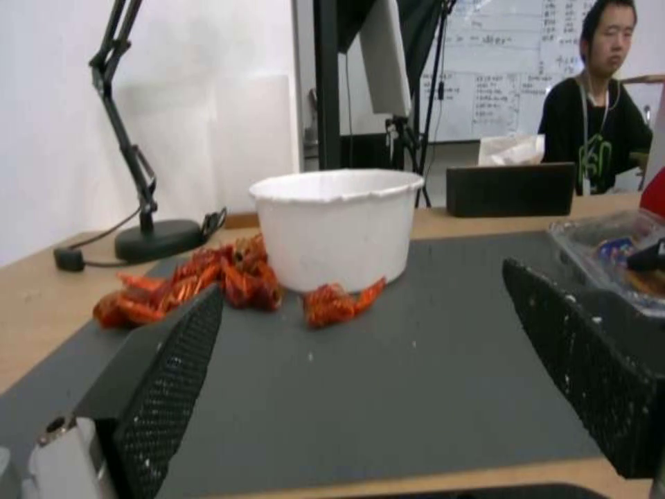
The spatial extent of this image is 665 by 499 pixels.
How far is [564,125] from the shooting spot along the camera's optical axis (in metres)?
1.660

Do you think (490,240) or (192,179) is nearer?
(490,240)

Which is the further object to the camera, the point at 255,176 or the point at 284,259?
the point at 255,176

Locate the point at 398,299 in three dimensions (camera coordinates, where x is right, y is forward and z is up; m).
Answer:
(0.075, 0.376, -0.037)

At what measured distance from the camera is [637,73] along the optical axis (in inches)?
93.39

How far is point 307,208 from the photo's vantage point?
0.352 metres

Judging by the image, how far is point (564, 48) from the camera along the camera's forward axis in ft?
8.064

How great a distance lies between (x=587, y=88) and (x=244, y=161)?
176.7 centimetres

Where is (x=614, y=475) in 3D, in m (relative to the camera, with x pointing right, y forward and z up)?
(0.152, 0.180, -0.088)

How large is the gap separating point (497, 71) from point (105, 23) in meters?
2.519

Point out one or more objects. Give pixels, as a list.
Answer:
- container (606,252)

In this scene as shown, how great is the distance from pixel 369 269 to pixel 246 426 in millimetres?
199

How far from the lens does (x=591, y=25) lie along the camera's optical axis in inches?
61.39

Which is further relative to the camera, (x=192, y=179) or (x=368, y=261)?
(x=192, y=179)

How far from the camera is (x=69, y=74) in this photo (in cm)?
67.8

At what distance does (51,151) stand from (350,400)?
794mm

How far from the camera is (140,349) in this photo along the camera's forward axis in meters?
0.084

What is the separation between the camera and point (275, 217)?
14.77 inches
